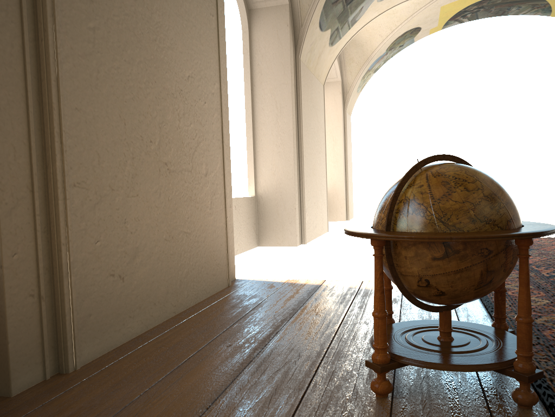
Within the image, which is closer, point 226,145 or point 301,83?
point 226,145

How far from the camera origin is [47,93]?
10.9ft

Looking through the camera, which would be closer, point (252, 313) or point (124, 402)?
point (124, 402)

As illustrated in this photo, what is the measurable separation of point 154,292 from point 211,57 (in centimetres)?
307

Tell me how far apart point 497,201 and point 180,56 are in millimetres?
3754

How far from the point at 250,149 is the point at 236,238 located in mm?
2265

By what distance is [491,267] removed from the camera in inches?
107

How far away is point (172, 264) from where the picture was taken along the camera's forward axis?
194 inches

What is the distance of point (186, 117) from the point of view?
17.4 feet

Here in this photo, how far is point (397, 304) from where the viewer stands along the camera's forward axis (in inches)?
200

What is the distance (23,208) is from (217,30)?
3952 mm

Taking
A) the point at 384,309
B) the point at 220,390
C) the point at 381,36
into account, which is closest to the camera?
the point at 384,309

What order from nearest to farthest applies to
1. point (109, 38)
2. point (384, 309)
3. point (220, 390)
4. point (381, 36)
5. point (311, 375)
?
point (384, 309)
point (220, 390)
point (311, 375)
point (109, 38)
point (381, 36)

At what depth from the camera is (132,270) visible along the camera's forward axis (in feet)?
13.9

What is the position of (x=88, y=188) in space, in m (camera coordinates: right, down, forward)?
(-1.45, -0.23, 3.68)

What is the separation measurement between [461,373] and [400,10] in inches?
588

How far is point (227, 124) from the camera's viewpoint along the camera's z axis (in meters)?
6.75

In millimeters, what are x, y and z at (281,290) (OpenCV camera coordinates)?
(51, 906, 6002)

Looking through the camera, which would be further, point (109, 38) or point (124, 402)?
point (109, 38)

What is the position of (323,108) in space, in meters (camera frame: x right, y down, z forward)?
(1.30, -3.10, 13.61)

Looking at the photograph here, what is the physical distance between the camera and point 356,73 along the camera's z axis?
1774 cm

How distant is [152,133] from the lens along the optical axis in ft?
15.1

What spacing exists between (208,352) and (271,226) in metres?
7.04
